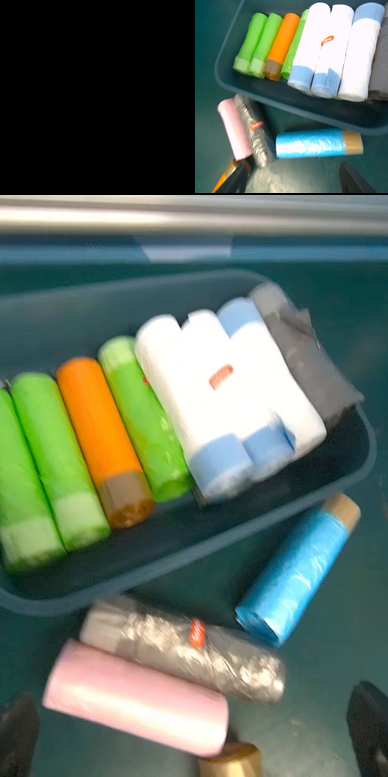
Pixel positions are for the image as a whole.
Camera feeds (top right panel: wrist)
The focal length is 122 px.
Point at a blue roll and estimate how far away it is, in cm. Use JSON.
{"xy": [310, 143], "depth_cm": 21.5}
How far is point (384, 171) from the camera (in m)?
0.214
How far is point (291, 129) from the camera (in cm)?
26.8
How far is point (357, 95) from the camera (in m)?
0.181
